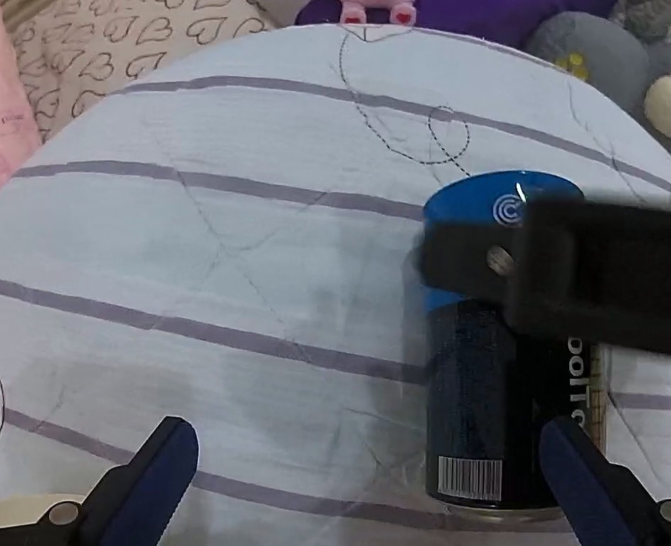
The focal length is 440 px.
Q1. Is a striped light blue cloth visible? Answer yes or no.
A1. Yes.

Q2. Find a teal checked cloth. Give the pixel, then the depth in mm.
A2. Not in view.

